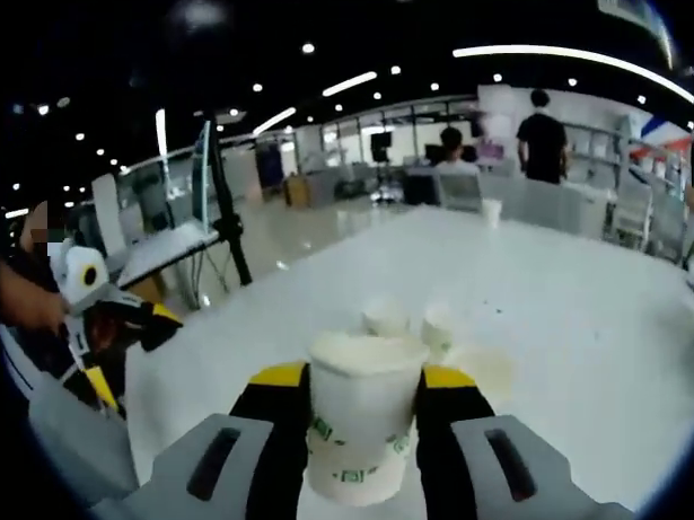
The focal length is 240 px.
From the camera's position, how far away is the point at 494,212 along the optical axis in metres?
0.678

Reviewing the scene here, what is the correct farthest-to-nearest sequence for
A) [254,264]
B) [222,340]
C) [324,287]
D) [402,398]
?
[254,264] > [324,287] > [222,340] > [402,398]

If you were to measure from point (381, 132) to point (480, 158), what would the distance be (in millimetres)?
2317

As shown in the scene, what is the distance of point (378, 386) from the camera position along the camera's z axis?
0.075 metres

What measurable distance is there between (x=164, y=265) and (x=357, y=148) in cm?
520.7

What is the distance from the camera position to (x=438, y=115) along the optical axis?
4.284 m

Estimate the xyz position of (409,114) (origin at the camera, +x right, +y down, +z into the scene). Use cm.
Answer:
(133.9, -325.0, 448.8)

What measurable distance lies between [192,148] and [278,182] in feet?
7.861

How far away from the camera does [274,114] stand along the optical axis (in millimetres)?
4718

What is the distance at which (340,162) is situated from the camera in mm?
5092

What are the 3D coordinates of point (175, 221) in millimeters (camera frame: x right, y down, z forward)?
(-4146, -916, 4633)

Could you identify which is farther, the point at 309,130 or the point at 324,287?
the point at 309,130

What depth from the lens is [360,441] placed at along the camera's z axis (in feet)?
0.250

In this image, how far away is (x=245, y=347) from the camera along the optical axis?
35.7cm

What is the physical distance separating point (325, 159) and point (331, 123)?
881mm

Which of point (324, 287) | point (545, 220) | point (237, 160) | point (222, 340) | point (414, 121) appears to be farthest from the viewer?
point (237, 160)

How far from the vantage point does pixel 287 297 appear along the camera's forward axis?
1.620 ft

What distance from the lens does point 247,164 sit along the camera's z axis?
5.086 m

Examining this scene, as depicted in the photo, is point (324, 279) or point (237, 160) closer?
point (324, 279)

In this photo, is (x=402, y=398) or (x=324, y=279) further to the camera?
(x=324, y=279)

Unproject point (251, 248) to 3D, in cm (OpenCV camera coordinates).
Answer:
(-144.7, -16.9, 340.7)

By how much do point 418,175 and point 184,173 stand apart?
205.10 inches

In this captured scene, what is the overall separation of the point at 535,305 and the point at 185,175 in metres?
6.249
